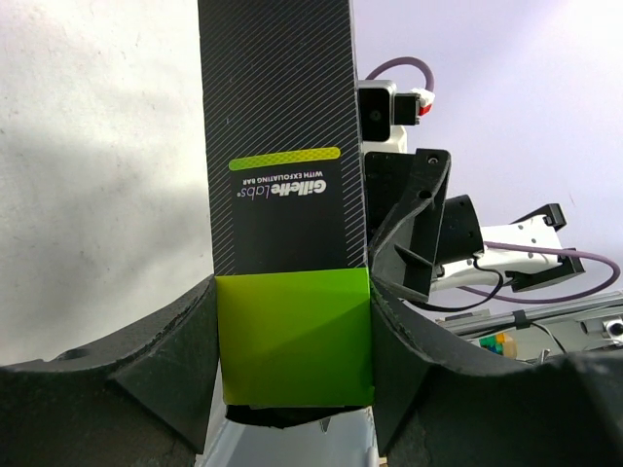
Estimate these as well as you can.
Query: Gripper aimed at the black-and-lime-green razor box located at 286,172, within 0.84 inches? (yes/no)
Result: No
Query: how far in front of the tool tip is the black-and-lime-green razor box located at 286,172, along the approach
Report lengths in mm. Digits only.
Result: 15
